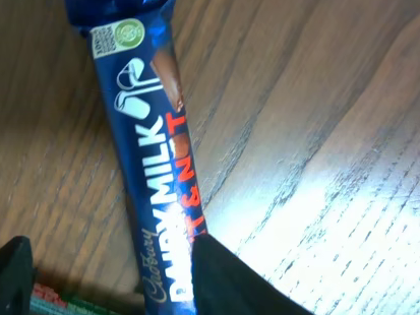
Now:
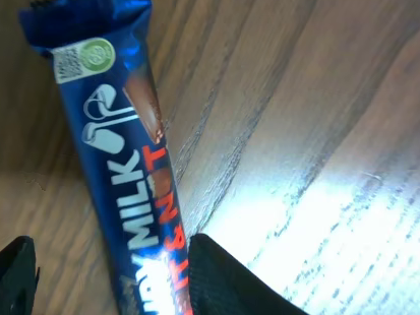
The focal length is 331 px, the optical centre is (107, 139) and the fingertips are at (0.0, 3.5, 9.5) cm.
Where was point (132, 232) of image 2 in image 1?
[154, 188]
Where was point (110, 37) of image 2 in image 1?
[141, 17]
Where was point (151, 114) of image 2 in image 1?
[173, 86]
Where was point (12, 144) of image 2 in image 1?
[49, 114]
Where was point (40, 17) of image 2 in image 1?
[81, 1]
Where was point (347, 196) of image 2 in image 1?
[347, 167]
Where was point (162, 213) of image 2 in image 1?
[180, 173]
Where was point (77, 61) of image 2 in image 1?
[112, 38]
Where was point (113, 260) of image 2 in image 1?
[135, 215]
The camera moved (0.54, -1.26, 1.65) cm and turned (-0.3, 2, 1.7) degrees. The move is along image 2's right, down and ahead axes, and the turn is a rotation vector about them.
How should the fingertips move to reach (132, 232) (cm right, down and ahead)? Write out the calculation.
Same point in image 1: (154, 188)
Lens distortion: small
Without the rotation = (154, 188) rotated by (0.3, -2, -1.7) degrees = (144, 185)
Shift in y = 185 − 232 = -47 px
Pixels from centre = 185 − 139 = 46 px
Depth = (focal length × move down − pixels from centre × move ahead) ÷ shift = (331 × (-1.26) − 46 × 1.65) ÷ (-47) = (-417.06 − 75.9) ÷ (-47) = -492.96 ÷ (-47) = 10.5 cm
Right of the camera = (x − centre x) × depth ÷ focal length = (132 − 107) × 10.5 ÷ 331 = 0.8 cm
Down from the camera = (y − centre y) × depth ÷ focal length = (232 − 139) × 10.5 ÷ 331 = 3.0 cm
From the fingertips = (right, down, depth) − fingertips = (0.8, 3.0, 10.5) − (0.0, 3.5, 9.5) = (0.8, -0.5, 1.0) cm
Between the fingers? maybe
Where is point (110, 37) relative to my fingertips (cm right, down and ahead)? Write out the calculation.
Same point in image 1: (141, 17)
Lens distortion: small
Without the rotation = (141, 17) rotated by (0.3, -2, -1.7) degrees = (126, 15)
Shift in y = 15 − 37 = -22 px
Pixels from centre = 15 − 139 = -124 px
Depth = (focal length × move down − pixels from centre × move ahead) ÷ shift = (331 × (-1.26) − (-124) × 1.65) ÷ (-22) = (-417.06 − (-204.6)) ÷ (-22) = -212.46 ÷ (-22) = 9.7 cm
Right of the camera = (x − centre x) × depth ÷ focal length = (110 − 107) × 9.7 ÷ 331 = 0.1 cm
Down from the camera = (y − centre y) × depth ÷ focal length = (37 − 139) × 9.7 ÷ 331 = -3.0 cm
From the fingertips = (right, down, depth) − fingertips = (0.1, -3.0, 9.7) − (0.0, 3.5, 9.5) = (0.1, -6.5, 0.2) cm
Between the fingers? no
